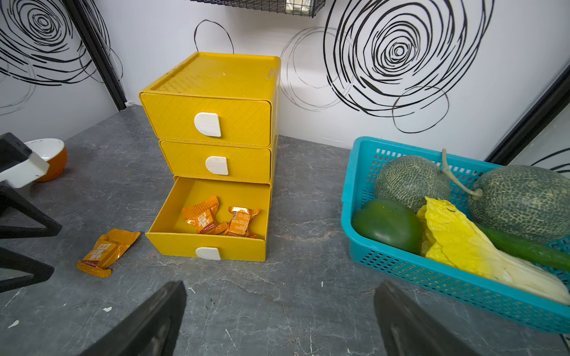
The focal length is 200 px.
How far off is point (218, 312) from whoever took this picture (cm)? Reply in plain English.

The depth of point (218, 312) is 29.0cm.

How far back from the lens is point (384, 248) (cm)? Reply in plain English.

The estimated depth of point (384, 248) from the camera is 25.4cm.

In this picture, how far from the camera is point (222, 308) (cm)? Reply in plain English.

The range from the camera to point (222, 308) is 29.5cm.

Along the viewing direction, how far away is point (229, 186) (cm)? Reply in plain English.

From the lens, point (229, 186) is about 46.0cm away.

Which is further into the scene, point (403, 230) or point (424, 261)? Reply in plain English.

Of the pair point (403, 230) and point (424, 261), the one farther out is point (403, 230).

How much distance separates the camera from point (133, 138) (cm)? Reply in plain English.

The camera is separated from point (133, 138) by 59.1cm.

